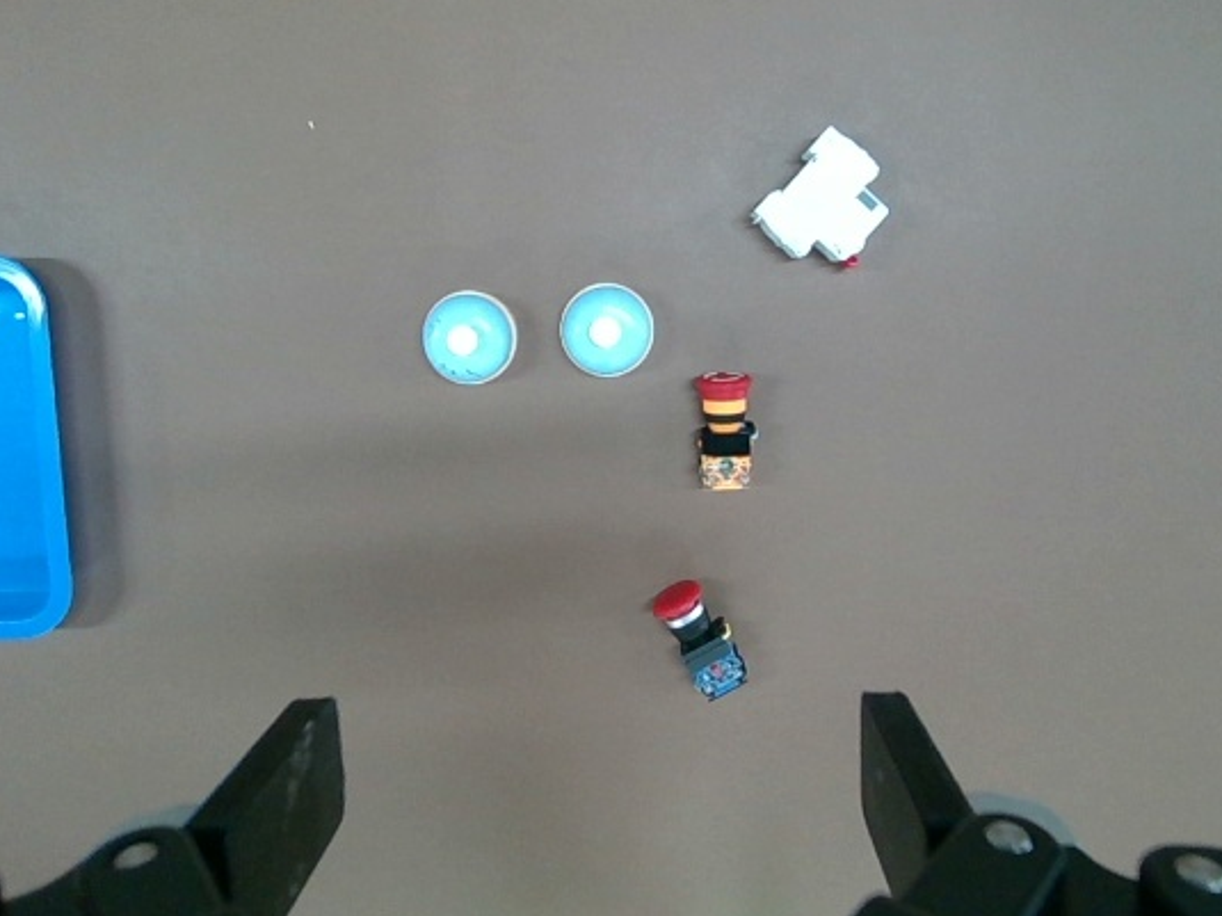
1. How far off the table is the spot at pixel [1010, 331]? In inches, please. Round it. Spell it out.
Zero inches
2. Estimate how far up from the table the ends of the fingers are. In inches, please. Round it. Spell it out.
Eighteen inches
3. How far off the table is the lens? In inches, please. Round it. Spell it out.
Twenty-four inches
